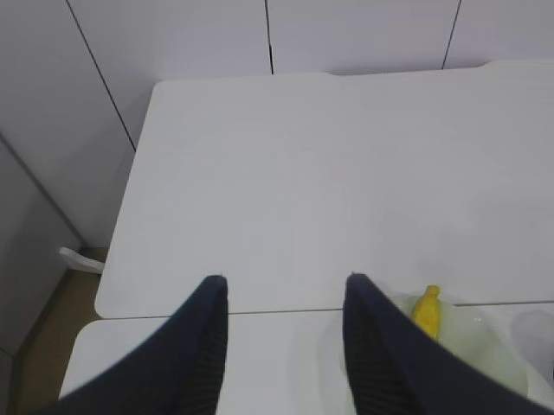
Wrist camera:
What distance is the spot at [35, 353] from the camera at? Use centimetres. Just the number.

132.4

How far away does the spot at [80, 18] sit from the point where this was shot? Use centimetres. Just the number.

91.0

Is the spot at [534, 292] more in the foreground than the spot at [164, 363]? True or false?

False

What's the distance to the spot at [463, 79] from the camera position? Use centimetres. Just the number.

96.4

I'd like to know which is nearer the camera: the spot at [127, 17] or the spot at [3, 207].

spot at [127, 17]

